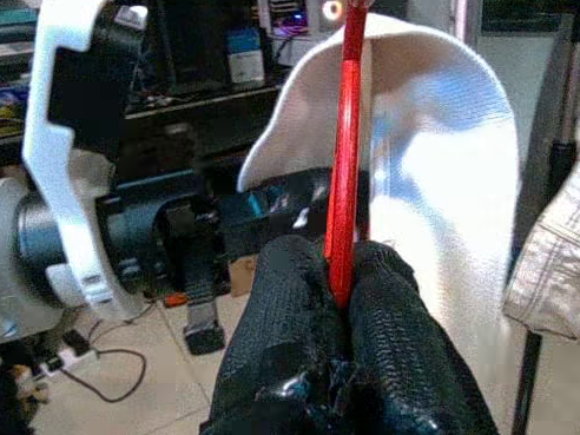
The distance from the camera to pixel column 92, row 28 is 0.127 meters.
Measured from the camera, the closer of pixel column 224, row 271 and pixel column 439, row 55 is pixel column 439, row 55.
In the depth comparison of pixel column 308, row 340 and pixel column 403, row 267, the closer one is pixel column 308, row 340.
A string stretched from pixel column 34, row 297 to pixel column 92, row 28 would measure 0.108 meters.
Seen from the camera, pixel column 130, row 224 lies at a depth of 0.163 meters.
